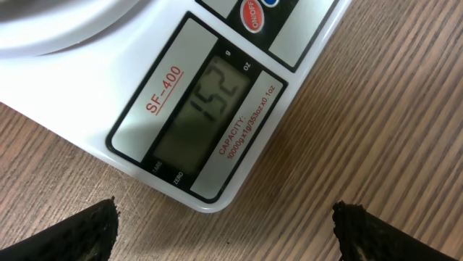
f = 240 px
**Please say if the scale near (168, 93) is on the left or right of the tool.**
left

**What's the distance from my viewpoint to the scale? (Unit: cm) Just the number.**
10

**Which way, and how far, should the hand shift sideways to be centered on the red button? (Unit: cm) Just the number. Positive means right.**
+1

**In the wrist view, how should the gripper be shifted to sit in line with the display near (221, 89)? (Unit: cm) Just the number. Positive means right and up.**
+0, +4

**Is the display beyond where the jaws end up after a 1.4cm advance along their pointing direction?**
Yes

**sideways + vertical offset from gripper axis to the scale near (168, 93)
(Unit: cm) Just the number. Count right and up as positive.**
-3, +4

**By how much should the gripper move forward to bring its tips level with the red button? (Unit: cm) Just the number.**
5

